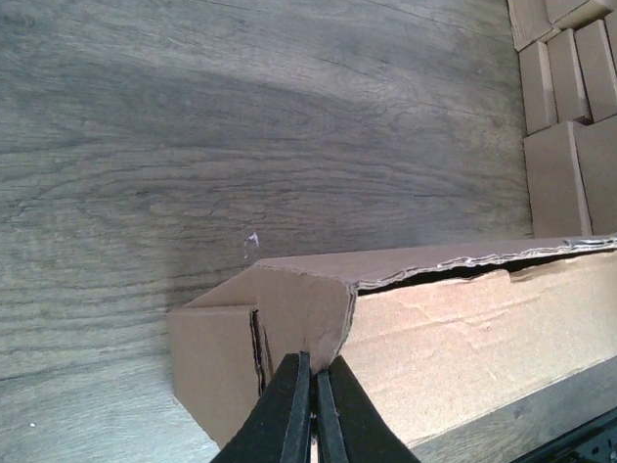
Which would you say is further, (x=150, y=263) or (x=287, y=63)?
(x=287, y=63)

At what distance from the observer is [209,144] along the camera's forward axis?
1.042 feet

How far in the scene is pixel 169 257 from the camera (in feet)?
0.940

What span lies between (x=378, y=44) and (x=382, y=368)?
0.395 m

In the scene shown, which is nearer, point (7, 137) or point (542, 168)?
point (7, 137)

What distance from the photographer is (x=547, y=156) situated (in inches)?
19.62

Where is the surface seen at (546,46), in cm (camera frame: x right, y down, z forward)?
(33.9, -26.4, 54.1)

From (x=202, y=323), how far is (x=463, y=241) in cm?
33.9

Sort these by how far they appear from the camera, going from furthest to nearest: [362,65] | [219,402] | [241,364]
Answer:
[362,65] > [219,402] > [241,364]

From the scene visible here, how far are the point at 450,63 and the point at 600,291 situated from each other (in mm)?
364

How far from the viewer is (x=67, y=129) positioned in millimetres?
270

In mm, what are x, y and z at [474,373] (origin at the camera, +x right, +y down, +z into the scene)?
(73, 62, 165)

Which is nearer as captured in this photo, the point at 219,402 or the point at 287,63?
the point at 219,402

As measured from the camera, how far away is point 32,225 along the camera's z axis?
25.0 cm

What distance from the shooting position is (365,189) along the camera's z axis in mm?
386

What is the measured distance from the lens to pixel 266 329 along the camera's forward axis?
0.441ft

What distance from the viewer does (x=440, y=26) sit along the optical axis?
49.3 cm

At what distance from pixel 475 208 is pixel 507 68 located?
0.793 ft

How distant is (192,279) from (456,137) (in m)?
0.355

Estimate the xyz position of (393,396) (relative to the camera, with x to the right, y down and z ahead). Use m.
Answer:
(0.032, 0.062, 0.143)

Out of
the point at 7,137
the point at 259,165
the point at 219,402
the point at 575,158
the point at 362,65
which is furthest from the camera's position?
the point at 575,158

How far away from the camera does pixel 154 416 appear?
0.262 metres

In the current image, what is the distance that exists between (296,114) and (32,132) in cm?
20.9
